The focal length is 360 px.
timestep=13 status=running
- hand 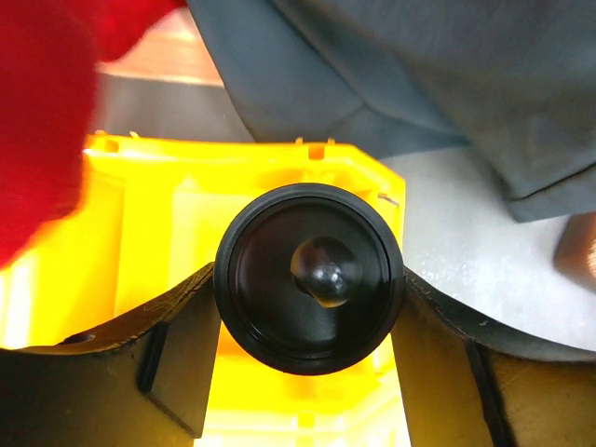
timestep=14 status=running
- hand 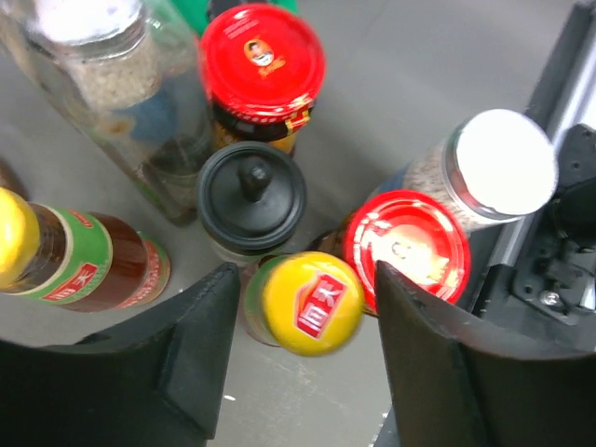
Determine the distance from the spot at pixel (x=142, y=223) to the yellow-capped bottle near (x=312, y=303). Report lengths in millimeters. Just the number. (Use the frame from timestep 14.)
223

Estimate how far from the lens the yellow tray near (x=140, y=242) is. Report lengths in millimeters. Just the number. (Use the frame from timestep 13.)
223

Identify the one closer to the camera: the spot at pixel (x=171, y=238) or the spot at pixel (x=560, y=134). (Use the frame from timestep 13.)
spot at pixel (x=560, y=134)

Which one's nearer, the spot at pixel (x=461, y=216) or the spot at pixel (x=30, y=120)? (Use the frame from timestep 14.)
spot at pixel (x=461, y=216)

